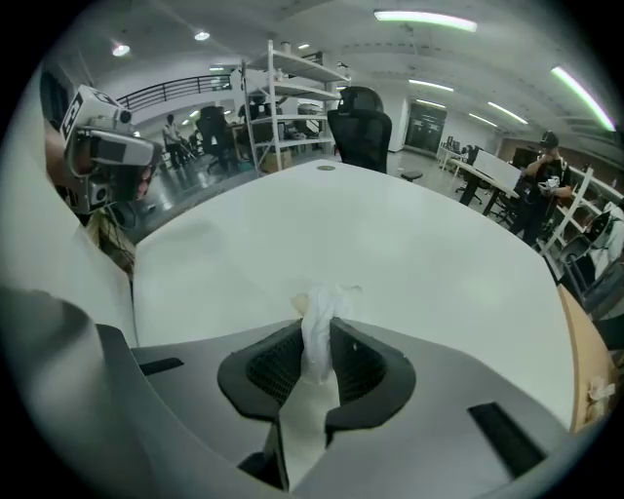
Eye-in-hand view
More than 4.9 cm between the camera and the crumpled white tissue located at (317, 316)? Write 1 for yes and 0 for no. 1
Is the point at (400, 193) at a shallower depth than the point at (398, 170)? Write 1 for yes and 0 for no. 1
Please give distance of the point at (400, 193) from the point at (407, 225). 12.9 cm
